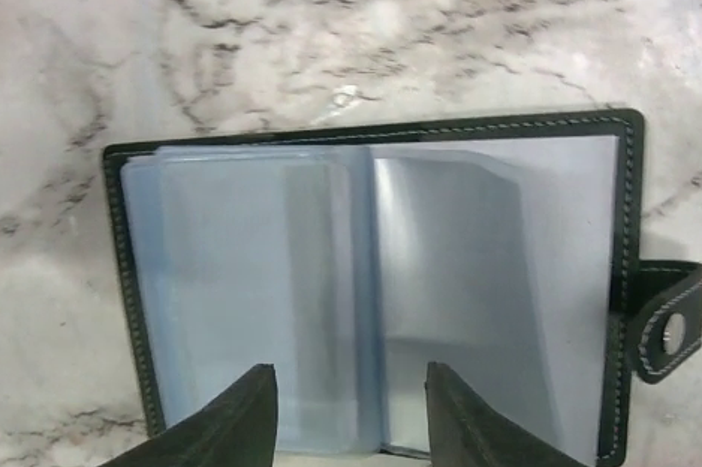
[request] Report fingertip-to-card holder at [342, 256] range. (Unit: meters)
[reply] The fingertips are 0.039 metres from the card holder at [342, 256].
